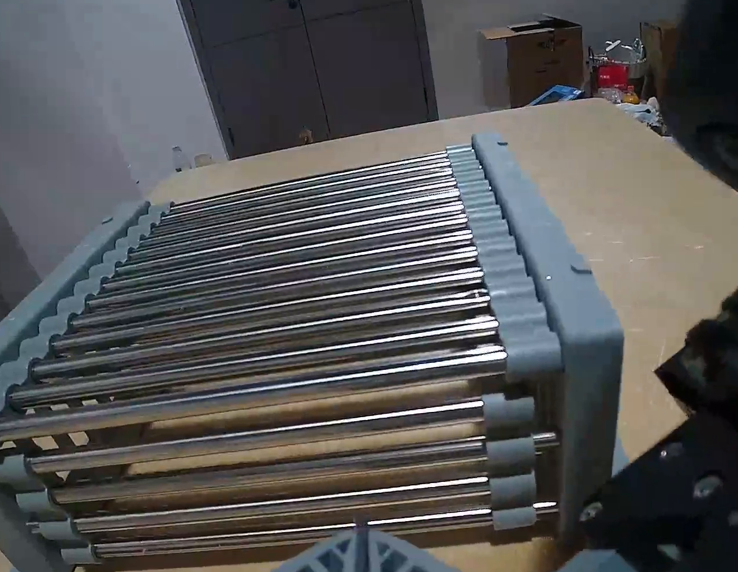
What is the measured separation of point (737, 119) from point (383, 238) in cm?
17.1

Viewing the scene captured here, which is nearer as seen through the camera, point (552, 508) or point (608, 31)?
point (552, 508)

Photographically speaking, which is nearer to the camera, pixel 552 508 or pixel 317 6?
pixel 552 508

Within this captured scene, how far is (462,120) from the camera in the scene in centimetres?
74.8

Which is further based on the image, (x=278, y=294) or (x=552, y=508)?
(x=278, y=294)

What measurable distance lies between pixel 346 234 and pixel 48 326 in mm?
131

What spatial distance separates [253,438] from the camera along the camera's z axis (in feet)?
0.556

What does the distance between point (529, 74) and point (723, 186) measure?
10.359 ft

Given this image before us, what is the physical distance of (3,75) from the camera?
5.926 ft

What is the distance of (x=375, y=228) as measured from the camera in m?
0.251

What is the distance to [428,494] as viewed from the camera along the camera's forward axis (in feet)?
0.580

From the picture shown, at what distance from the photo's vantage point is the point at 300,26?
3915mm

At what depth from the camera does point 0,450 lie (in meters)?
0.178

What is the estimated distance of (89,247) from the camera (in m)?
0.292

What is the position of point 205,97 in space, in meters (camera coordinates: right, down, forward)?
(-1.163, -1.362, 4.124)

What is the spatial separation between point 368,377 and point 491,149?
0.559 ft

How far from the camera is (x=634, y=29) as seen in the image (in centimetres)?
369.9

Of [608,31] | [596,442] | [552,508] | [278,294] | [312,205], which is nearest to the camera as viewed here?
[596,442]

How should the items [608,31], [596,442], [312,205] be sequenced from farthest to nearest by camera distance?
[608,31] > [312,205] > [596,442]

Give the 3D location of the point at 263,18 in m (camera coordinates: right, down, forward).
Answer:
(-0.710, -1.811, 3.907)

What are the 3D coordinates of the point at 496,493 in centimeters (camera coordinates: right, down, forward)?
(4.1, 6.5, 17.1)

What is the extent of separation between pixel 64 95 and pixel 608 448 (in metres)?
2.460

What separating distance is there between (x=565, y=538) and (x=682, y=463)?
4.04 inches
